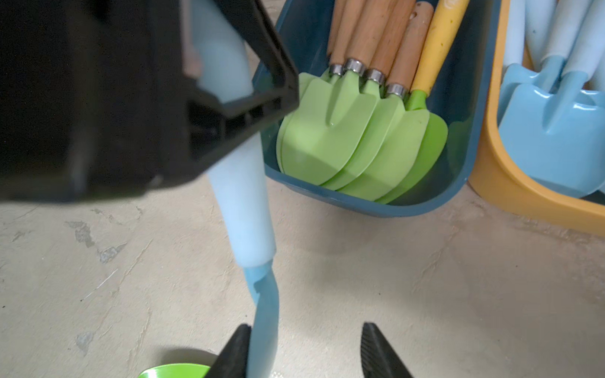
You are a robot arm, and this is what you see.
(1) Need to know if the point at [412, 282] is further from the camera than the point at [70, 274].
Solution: no
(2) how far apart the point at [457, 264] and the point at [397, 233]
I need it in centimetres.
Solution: 5.2cm
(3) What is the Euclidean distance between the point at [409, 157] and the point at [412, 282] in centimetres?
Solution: 9.6cm
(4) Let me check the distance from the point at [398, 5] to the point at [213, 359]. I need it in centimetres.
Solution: 32.9cm
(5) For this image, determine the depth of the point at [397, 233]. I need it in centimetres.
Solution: 21.5cm
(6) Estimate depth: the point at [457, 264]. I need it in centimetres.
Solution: 20.2cm
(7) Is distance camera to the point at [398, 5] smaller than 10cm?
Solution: no
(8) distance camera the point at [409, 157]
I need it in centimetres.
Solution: 20.4cm
